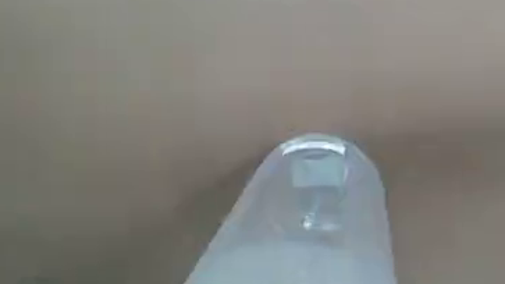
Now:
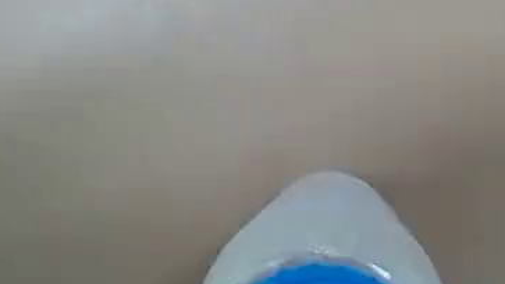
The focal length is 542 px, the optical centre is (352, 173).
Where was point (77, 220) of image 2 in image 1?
[65, 120]
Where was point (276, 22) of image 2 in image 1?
out of view
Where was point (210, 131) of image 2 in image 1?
[224, 63]
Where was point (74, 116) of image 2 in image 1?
[82, 10]
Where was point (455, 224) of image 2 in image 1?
[451, 220]
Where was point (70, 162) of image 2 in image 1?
[69, 58]
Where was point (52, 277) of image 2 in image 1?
[29, 171]
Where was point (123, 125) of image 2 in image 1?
[132, 34]
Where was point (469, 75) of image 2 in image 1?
out of view
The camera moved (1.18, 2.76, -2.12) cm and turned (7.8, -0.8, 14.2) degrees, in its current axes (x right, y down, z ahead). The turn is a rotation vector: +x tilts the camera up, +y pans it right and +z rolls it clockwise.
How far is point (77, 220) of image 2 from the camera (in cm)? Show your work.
In image 1: (65, 120)
Lens distortion: small
Without the rotation = (65, 120) rotated by (-7.8, 0.8, -14.2) degrees = (78, 264)
Parallax in y = 264 - 220 = 44 px
Pixels from centre = 264 - 173 = 91 px
Depth = (focal length × move down - pixels from centre × move ahead) / parallax = (542 × 2.76 - 91 × (-2.12)) / 44 = (1495.92 - (-192.92)) / 44 = 1688.84 / 44 = 38.4 cm
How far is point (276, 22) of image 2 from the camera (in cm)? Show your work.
In image 1: out of view, so can't triangulate
Depth by eye ≈ 36.3 cm
